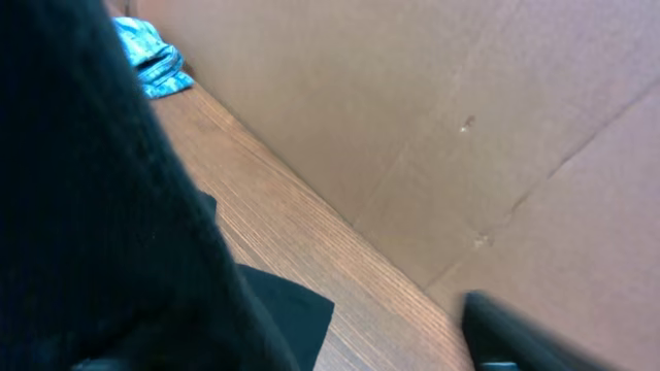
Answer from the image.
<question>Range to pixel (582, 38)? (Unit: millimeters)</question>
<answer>290 millimeters.</answer>
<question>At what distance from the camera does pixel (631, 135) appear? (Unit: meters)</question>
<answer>Depth: 0.294 meters.</answer>
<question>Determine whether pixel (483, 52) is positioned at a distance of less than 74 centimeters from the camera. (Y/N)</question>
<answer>Y</answer>
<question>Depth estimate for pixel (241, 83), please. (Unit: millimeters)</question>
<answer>About 586 millimeters.</answer>
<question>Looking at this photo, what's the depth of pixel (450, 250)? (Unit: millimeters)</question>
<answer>Around 447 millimeters.</answer>
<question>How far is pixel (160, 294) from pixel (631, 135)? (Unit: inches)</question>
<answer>Roughly 15.1 inches in a straight line.</answer>
